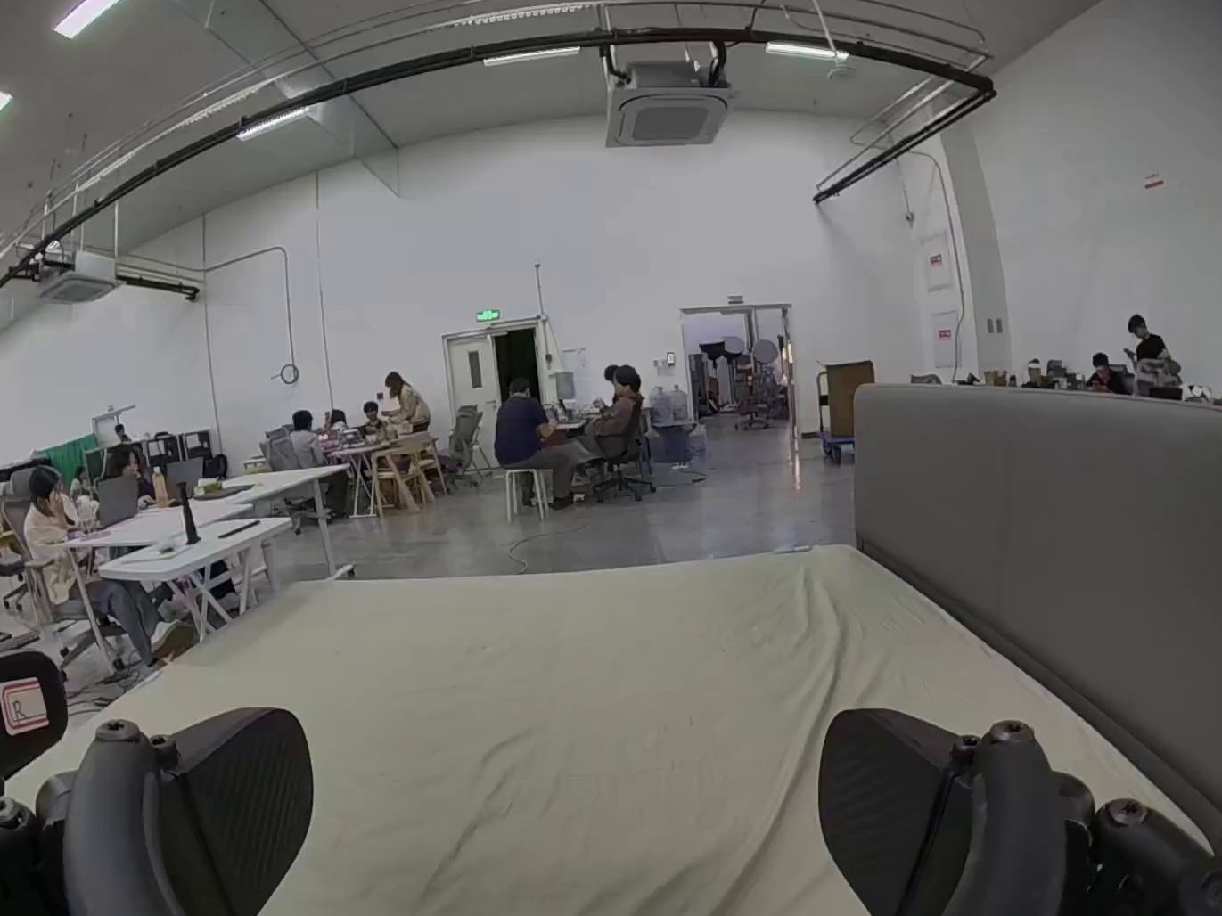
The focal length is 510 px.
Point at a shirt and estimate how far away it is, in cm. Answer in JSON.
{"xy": [519, 415], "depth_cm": 418.9}
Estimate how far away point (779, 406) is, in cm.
744.1
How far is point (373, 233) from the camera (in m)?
6.93
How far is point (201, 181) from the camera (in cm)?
576.0
